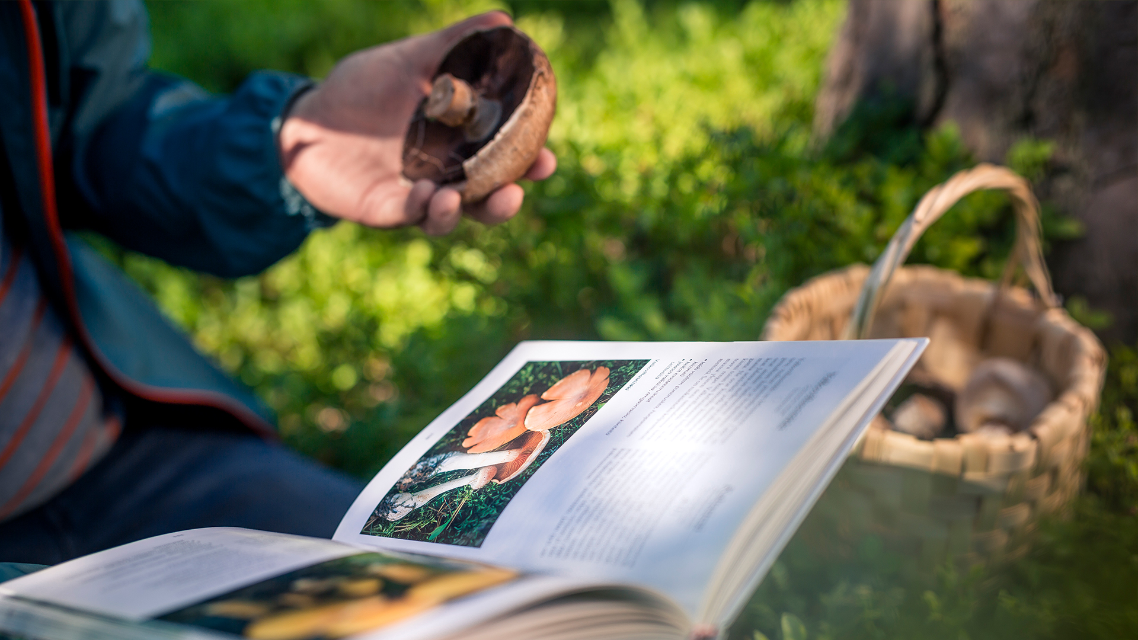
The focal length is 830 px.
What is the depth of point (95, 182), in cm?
62.4
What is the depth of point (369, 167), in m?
0.57
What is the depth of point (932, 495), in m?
0.47
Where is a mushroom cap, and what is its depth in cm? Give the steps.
Pixel: (514, 131)
Endpoints: (446, 184), (530, 40)
Span in pixels = sqrt((530 - 446)**2 + (184 - 40)**2) = 167 px
Physical span ~ 10.6 cm
Distance = focal length * physical span / span in pixels = 830 * 10.6 / 167 = 52.7 cm
